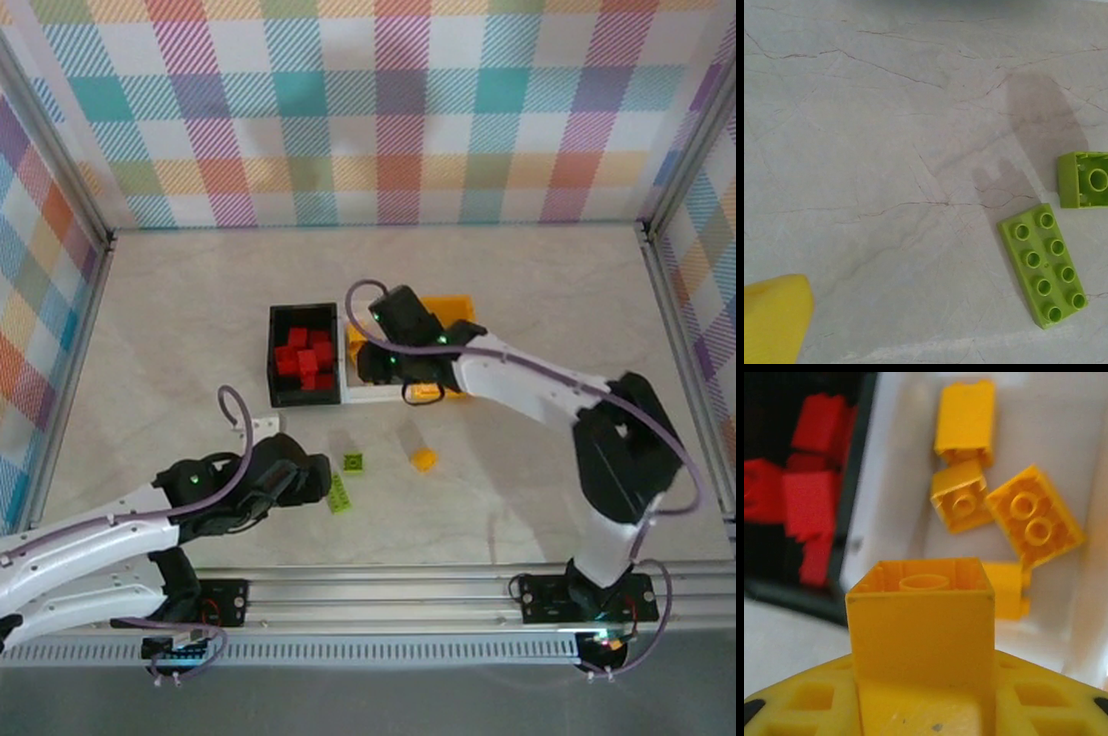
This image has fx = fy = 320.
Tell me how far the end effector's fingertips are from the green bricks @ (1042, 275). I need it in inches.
3.7 inches
